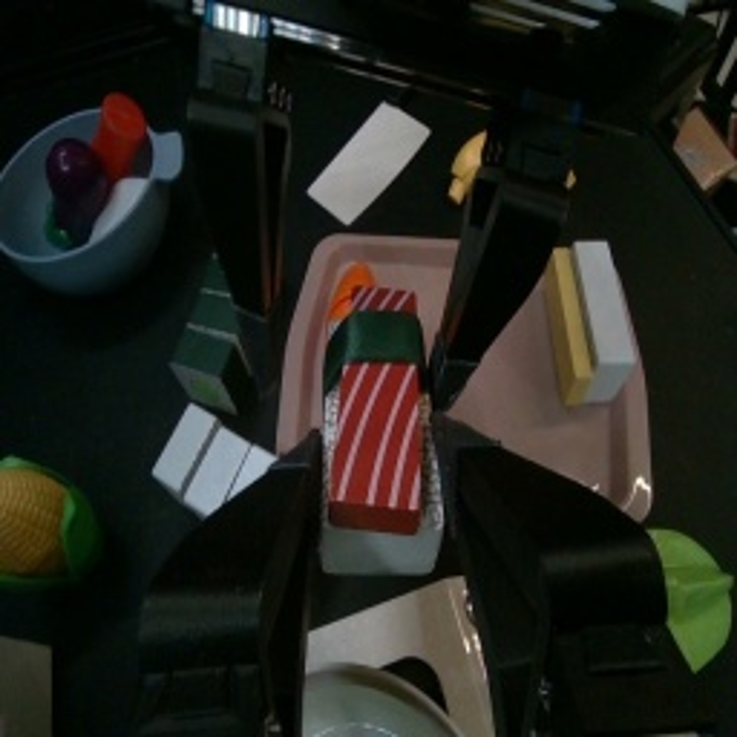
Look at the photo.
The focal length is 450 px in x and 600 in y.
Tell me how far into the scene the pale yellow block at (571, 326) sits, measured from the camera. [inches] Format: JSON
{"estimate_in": 11}
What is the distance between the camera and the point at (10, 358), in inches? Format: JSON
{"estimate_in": 13}
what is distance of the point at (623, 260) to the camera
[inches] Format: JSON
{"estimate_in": 13}
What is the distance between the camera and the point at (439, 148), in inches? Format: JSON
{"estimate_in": 16}
